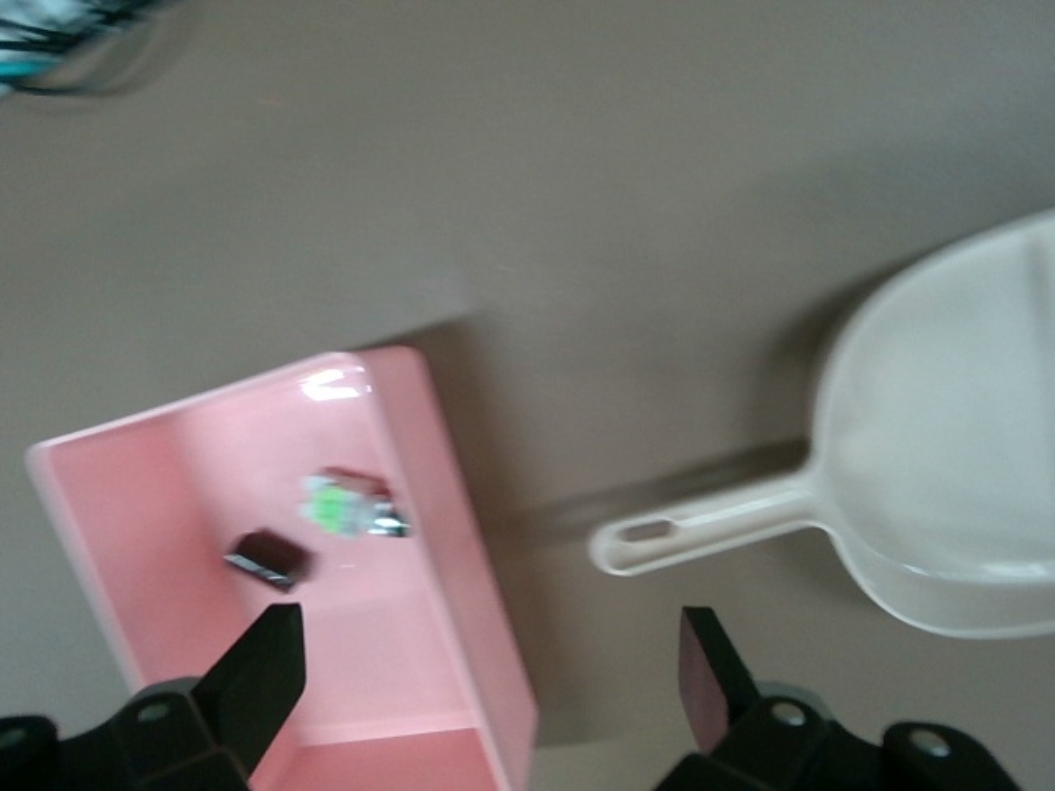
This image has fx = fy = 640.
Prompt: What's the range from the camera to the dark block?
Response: Roughly 19.4 inches.

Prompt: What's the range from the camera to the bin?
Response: Roughly 16.0 inches.

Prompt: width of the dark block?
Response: Roughly 1.4 inches.

